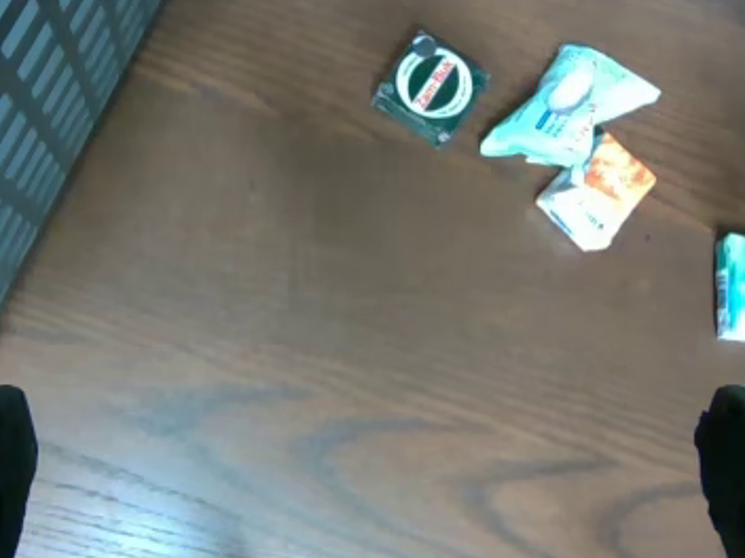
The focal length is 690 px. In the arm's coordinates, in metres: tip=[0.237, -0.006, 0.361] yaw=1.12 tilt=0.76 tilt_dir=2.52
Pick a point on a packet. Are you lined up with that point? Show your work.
Packet: at (589, 91)
Where the gripper would land if lowered vertically: (261, 396)
Offset right in the image ≈ 0.220 m
Offset up in the image ≈ 0.212 m
Image right, in the arm's axes = (cos(yaw), sin(yaw)) = (cos(1.12), sin(1.12)) = (0.436, 0.900)
Image up, in the arm's axes = (-sin(yaw), cos(yaw)) = (-0.900, 0.436)
Move = offset right × image right + offset up × image up = 0.220 × (0.436, 0.900) + 0.212 × (-0.900, 0.436) = (-0.095, 0.290) m
Target = tip + move = (0.237, -0.006) + (-0.095, 0.290) = (0.142, 0.284) m
Distance to move = √((-0.095)² + 0.290²) = 0.305 m
Lined up (within 0.02 m)? 0.305 ≥ 0.02, so no
